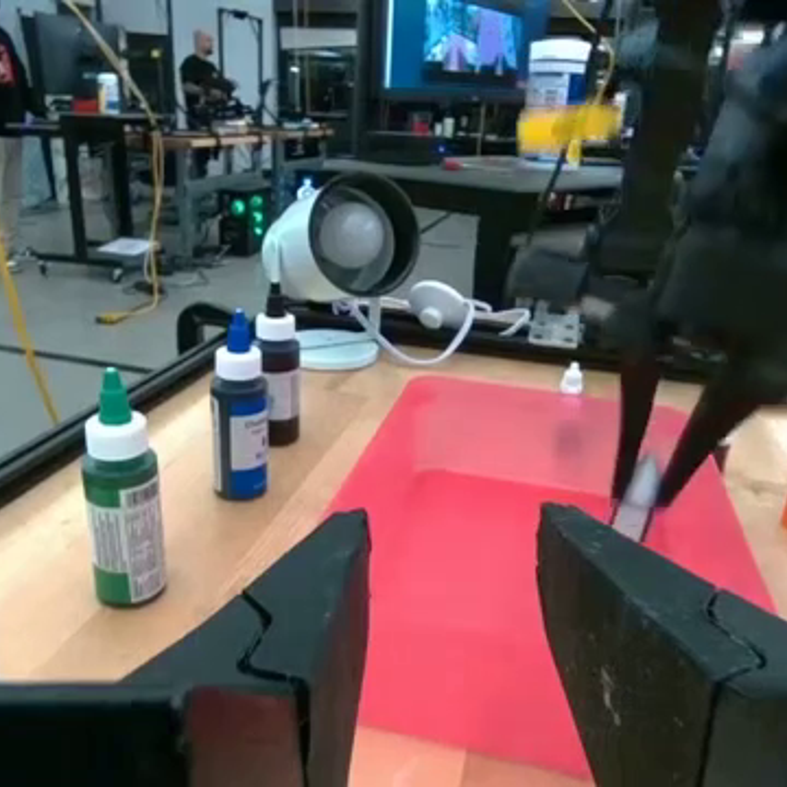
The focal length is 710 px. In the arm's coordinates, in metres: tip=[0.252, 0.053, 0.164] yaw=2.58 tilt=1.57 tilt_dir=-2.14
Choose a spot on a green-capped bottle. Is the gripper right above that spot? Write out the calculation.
Green-capped bottle: at (121, 460)
Spot straight below the gripper: below the image
Error right in the image ≈ -0.123 m
Error up in the image ≈ 0.194 m
Image right, in the arm's axes = (cos(yaw), sin(yaw)) = (cos(2.58), sin(2.58)) = (-0.846, 0.533)
Image up, in the arm's axes = (-sin(yaw), cos(yaw)) = (-0.533, -0.846)
Move = error right × image right + error up × image up = -0.123 × (-0.846, 0.533) + 0.194 × (-0.533, -0.846) = (0.001, -0.230) m
New position = tip + move = (0.252, 0.053) + (0.001, -0.230) = (0.253, -0.177) m
Length of the move = √(0.001² + (-0.230)²) = 0.230 m
Lined up (within 0.02 m)? 0.230 ≥ 0.02, so no
